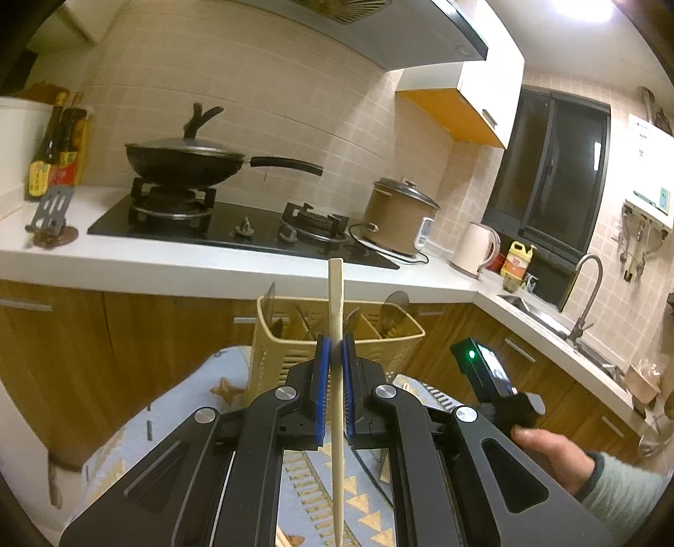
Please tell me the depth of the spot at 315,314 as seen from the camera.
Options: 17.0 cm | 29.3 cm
29.3 cm
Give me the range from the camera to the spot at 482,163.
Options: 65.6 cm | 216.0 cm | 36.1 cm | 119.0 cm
119.0 cm
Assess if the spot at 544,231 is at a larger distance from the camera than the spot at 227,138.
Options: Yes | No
Yes
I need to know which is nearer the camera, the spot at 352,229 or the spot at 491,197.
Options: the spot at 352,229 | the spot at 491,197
the spot at 352,229
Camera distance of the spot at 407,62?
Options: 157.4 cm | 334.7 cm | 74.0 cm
74.0 cm
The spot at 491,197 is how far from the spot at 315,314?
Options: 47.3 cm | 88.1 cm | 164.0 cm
164.0 cm
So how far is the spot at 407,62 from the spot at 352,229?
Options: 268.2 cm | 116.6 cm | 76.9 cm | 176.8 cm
76.9 cm
